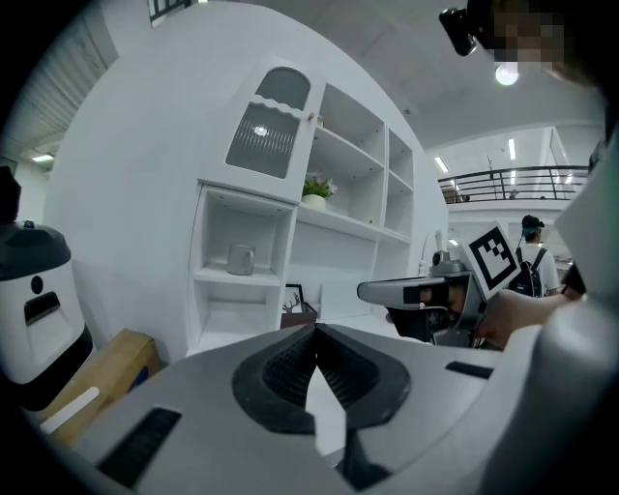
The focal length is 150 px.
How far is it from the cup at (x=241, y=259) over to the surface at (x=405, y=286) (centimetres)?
About 41.6 cm apart.
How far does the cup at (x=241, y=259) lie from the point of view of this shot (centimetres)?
Looks like 41.4 cm.
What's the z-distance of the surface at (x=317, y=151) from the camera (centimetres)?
The camera is 58.8 cm from the surface at (x=317, y=151).
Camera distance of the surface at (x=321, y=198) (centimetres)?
Estimated at 58.1 cm.
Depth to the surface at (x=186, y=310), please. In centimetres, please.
About 32.3 cm from the camera.
